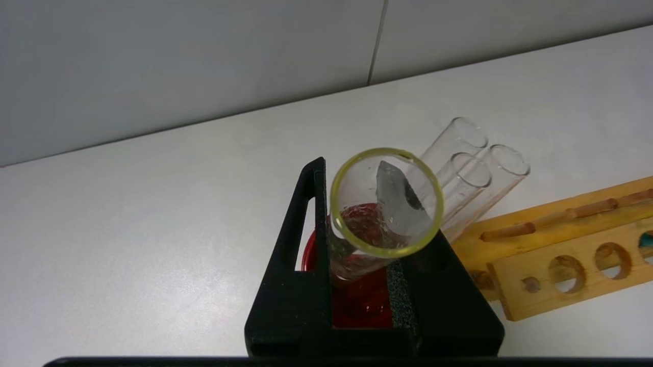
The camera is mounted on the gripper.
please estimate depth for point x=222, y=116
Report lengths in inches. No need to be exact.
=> Around 13 in
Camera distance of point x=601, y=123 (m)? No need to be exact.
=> Around 0.32 m
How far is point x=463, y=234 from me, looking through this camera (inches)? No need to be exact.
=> Around 11 in
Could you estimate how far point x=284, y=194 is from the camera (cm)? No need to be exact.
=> Around 30 cm
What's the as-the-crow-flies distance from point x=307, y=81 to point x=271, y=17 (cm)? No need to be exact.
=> Around 9 cm
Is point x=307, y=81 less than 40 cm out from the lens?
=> Yep
